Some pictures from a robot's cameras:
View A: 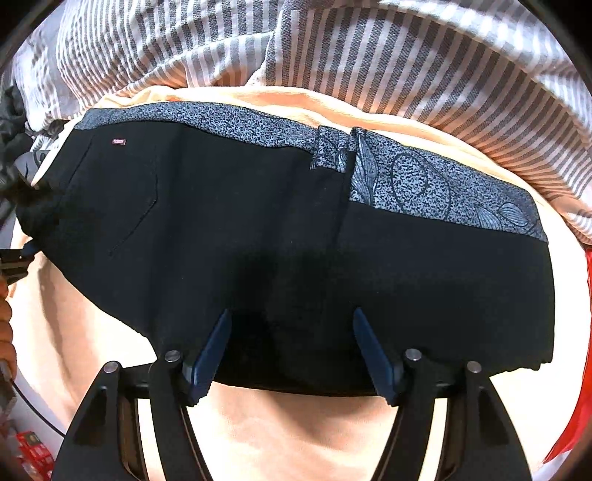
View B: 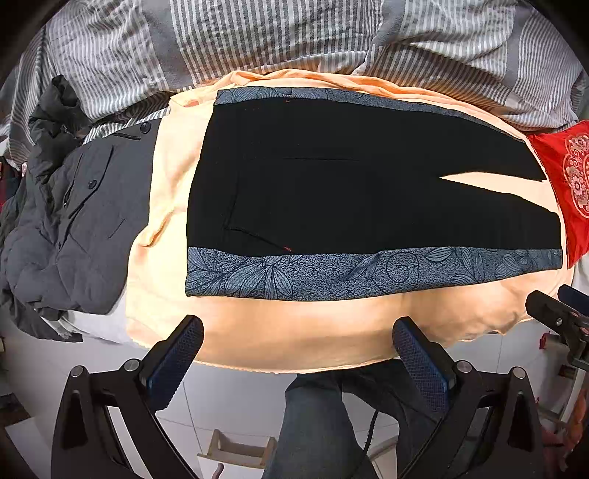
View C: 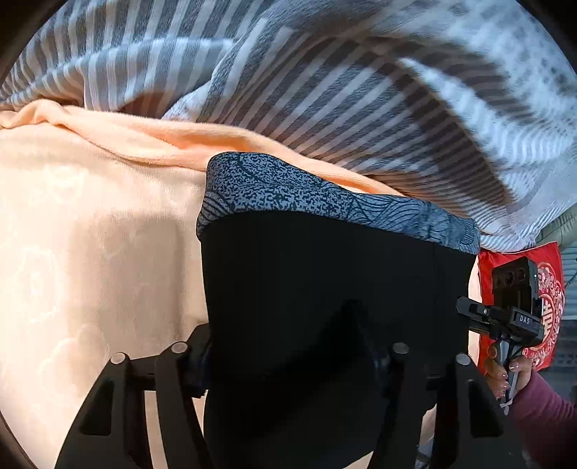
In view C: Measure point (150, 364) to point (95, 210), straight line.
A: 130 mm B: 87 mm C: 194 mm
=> B: 87 mm
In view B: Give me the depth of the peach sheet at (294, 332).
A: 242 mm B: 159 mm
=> A: 242 mm
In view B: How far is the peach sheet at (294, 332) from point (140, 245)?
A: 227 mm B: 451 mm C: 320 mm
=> A: 227 mm
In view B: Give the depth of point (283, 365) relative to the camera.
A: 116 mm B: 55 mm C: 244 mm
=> C: 244 mm
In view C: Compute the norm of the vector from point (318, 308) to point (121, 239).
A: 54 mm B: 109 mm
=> B: 109 mm
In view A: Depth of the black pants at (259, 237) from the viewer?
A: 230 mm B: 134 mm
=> B: 134 mm
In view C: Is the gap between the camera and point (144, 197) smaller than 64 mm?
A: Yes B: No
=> B: No
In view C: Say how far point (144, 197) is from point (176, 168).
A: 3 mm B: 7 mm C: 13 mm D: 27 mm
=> D: 27 mm
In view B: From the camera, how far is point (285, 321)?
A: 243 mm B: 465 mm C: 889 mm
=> A: 243 mm
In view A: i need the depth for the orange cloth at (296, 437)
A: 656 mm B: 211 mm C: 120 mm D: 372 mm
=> C: 120 mm
